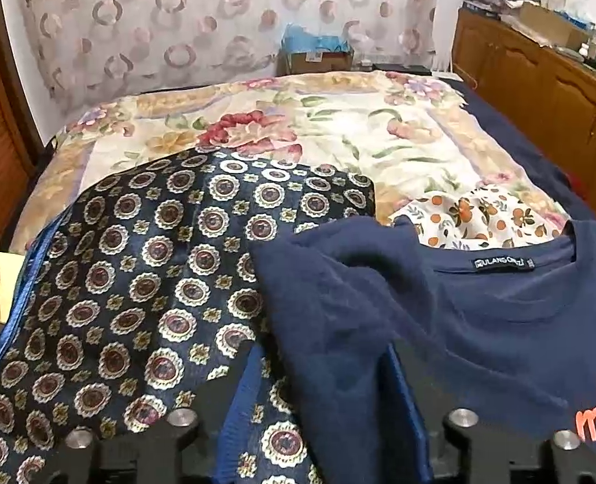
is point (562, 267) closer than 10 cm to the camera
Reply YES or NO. NO.
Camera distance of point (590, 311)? 21.0 cm.
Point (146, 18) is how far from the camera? 136.5 cm.
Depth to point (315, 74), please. 113.5 cm.
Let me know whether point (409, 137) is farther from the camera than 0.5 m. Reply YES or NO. YES.
